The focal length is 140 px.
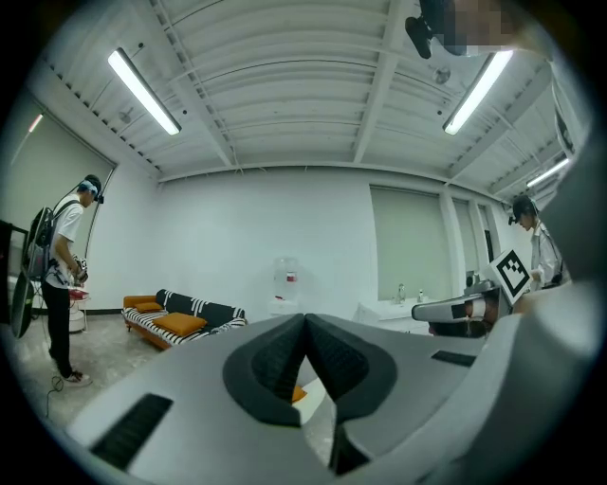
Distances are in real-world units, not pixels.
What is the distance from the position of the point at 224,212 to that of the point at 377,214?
228.1cm

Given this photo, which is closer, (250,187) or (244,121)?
(244,121)

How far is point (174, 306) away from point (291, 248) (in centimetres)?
189.4

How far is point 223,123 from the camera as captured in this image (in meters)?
1.389

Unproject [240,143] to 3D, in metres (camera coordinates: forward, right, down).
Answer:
(1.750, -0.866, -1.389)

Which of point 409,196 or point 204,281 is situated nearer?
point 204,281

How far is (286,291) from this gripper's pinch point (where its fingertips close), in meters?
1.368

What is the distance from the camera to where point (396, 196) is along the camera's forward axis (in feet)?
6.712

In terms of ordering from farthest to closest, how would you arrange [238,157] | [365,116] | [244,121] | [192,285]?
[238,157] > [192,285] > [244,121] > [365,116]

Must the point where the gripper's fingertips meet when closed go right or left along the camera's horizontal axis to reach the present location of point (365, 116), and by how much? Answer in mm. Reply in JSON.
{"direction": "right", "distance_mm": 722}

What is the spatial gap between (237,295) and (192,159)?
2.387 meters

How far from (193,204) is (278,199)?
1.479 meters

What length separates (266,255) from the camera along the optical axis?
1.760 metres

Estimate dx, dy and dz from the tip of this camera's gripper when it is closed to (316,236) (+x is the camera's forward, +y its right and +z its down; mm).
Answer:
(1673, 192, -91)

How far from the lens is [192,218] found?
197.2 cm

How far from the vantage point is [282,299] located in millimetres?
1379

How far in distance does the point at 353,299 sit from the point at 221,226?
6.581ft

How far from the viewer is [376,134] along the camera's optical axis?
4.910ft

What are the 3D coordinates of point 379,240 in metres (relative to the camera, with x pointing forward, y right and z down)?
(1.846, 1.110, 0.012)

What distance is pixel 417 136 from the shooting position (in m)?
1.349

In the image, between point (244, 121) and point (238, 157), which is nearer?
point (244, 121)

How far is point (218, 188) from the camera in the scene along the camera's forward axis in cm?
208.4

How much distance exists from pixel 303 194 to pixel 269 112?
3.711ft

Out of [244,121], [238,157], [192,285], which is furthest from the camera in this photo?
[238,157]

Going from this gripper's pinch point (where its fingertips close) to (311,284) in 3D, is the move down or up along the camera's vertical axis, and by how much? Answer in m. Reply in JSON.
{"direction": "down", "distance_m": 0.484}

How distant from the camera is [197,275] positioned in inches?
68.38

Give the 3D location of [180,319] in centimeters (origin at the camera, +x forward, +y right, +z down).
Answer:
(116.3, -130.6, 88.2)
